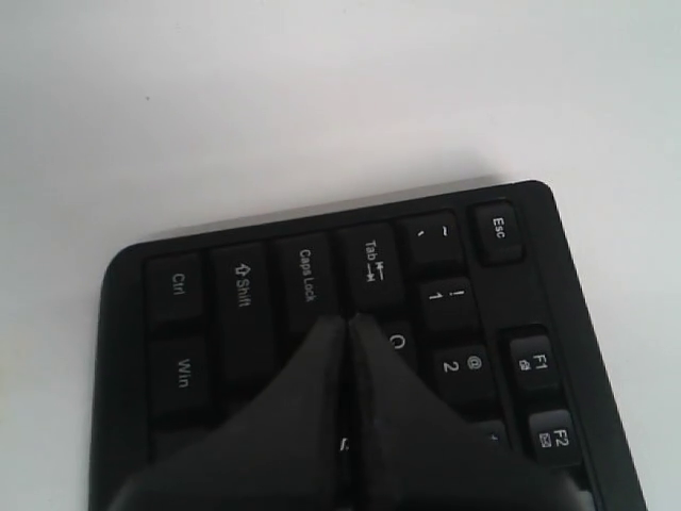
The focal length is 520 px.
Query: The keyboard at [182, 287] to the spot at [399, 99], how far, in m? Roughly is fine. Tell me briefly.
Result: The straight-line distance between the keyboard at [182, 287] and the spot at [399, 99] is 0.10 metres.
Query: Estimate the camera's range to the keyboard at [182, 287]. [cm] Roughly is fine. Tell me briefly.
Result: The keyboard at [182, 287] appears at a camera distance of 15 centimetres.
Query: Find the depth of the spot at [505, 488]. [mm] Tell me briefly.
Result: The spot at [505, 488] appears at a camera distance of 53 millimetres.
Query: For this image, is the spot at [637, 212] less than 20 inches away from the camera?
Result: yes
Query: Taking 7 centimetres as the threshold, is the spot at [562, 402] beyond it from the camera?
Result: yes
